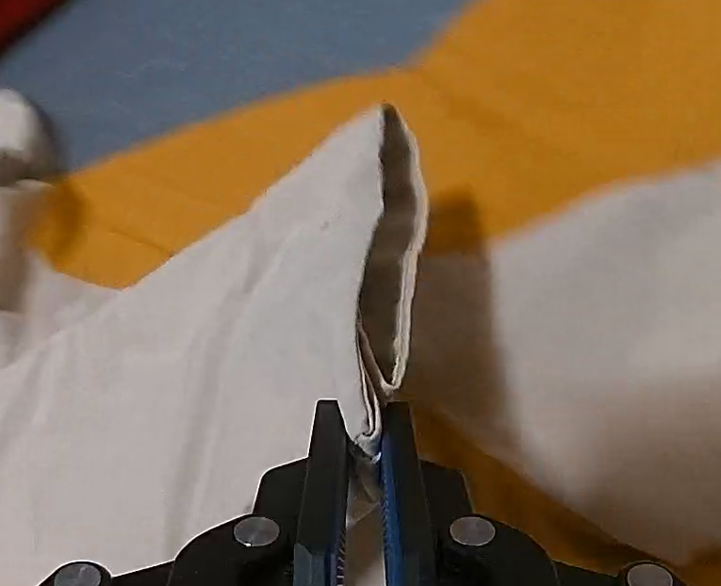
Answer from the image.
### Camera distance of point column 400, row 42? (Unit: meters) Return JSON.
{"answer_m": 0.305}

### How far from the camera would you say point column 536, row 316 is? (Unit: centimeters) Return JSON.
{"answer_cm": 19.8}

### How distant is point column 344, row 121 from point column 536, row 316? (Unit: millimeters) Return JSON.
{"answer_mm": 142}

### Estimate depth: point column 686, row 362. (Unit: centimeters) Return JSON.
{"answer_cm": 16.9}

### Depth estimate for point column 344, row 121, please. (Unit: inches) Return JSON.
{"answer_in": 11.0}

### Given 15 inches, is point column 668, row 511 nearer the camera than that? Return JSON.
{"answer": true}

